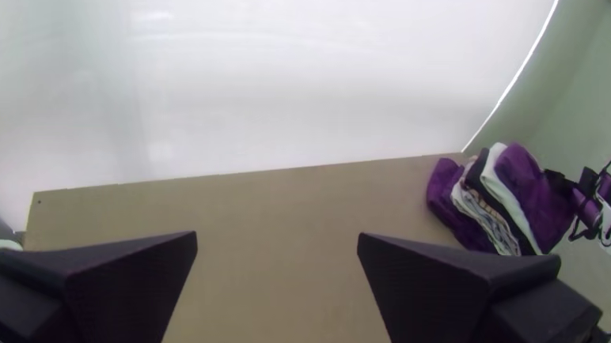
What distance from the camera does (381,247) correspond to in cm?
9.1

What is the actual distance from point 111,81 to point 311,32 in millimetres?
393

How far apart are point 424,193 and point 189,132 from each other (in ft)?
1.922

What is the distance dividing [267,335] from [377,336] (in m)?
0.187

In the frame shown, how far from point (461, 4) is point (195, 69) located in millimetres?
656

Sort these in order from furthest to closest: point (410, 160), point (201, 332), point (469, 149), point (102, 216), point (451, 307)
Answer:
point (469, 149) > point (410, 160) > point (102, 216) > point (201, 332) > point (451, 307)

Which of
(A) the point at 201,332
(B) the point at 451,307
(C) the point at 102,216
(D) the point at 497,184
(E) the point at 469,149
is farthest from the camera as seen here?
(E) the point at 469,149

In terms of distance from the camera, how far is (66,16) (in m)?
0.259

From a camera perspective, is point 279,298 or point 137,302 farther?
point 279,298

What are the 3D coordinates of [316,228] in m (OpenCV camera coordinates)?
(0.021, 0.105, 0.504)

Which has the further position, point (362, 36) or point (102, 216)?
point (362, 36)

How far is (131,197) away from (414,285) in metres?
0.497

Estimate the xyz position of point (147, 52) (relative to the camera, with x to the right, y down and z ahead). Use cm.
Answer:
(-27.0, -21.1, 38.6)

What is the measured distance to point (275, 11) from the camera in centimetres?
42.2

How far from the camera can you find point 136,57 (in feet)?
1.253

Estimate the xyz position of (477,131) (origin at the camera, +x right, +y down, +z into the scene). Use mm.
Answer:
(786, -177, 1054)

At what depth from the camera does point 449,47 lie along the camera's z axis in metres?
0.621

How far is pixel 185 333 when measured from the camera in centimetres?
31.7

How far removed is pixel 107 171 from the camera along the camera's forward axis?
21.21 inches

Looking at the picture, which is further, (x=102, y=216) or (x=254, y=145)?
(x=254, y=145)

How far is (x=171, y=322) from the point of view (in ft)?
1.053

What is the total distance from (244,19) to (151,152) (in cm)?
36.2

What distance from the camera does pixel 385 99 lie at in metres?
0.698
